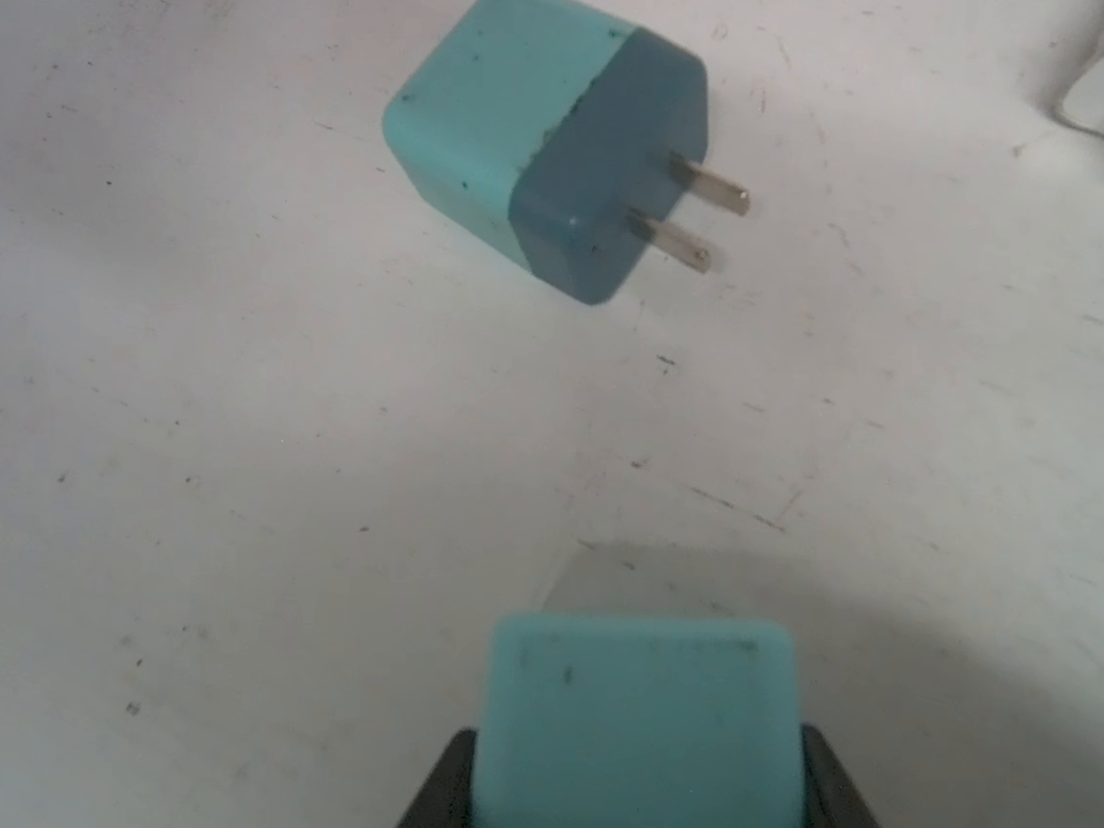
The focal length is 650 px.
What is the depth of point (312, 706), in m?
0.108
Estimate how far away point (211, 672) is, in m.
0.111
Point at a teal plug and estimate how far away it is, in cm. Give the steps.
Location: (544, 125)
Edge pixels: (437, 47), (674, 205)
Span in the image = sqrt((674 - 437)^2 + (205 - 47)^2) = 285 px
True span ≈ 4.9 cm
Distance from the camera = focal length * true span / span in the image = 650 * 4.9 / 285 = 11.2 cm
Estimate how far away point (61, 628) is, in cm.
11.6
